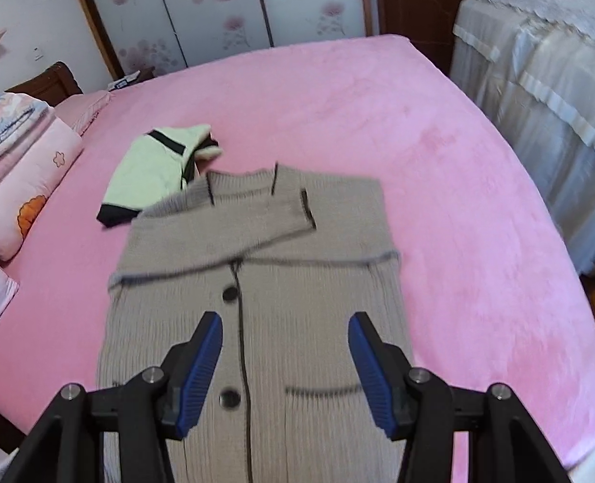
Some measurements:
Query: Between the surface at <360, 303> and the surface at <218, 209>, what's closest to the camera?
Result: surface at <360, 303>
Query: Between the surface at <160, 115> and the bed located at <452, 151>, what's closest to the camera?
Result: bed located at <452, 151>
Query: Between the surface at <92, 233> and the surface at <200, 21>, what's closest to the camera?
Result: surface at <92, 233>
Query: Between the surface at <303, 326> and the surface at <366, 44>, what's closest to the camera?
Result: surface at <303, 326>
Query: Can you estimate how far the surface at <92, 233> is from the bed located at <452, 151>? Report lengths in centimetres.
Result: 88.4
Query: Distance, the surface at <200, 21> to the surface at <360, 303>? Report lengths in centimetres.
Result: 220.2
